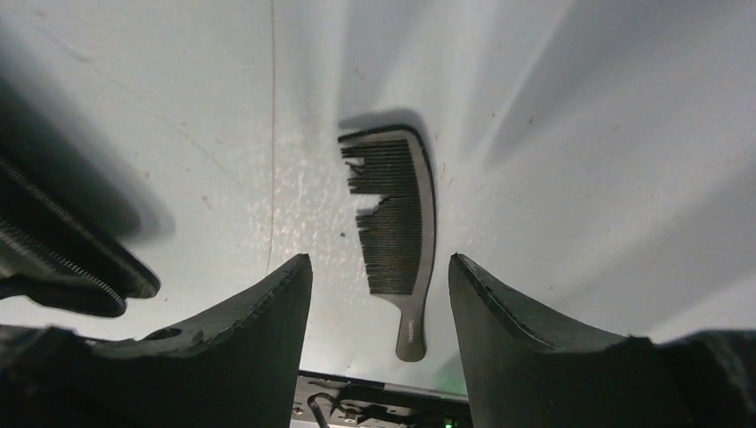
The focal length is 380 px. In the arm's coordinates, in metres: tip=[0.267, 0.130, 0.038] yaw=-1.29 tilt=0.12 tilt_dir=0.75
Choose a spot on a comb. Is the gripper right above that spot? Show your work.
Comb: at (398, 242)
Going straight down, the gripper lands at: (383, 208)
Offset right in the image ~ 0.007 m
Offset up in the image ~ -0.023 m
Image right, in the arm's axes = (cos(yaw), sin(yaw)) = (cos(-1.29), sin(-1.29)) = (0.277, -0.961)
Image up, in the arm's axes = (-sin(yaw), cos(yaw)) = (0.961, 0.277)
Move = offset right * image right + offset up * image up = 0.007 * (0.277, -0.961) + (-0.023) * (0.961, 0.277) = (-0.020, -0.013) m
Goal = tip + move = (0.267, 0.130) + (-0.020, -0.013) = (0.247, 0.117) m
Distance to move = sqrt((-0.020)**2 + (-0.013)**2) = 0.024 m
Lined up (within 0.02 m)? 0.024 >= 0.02, so no
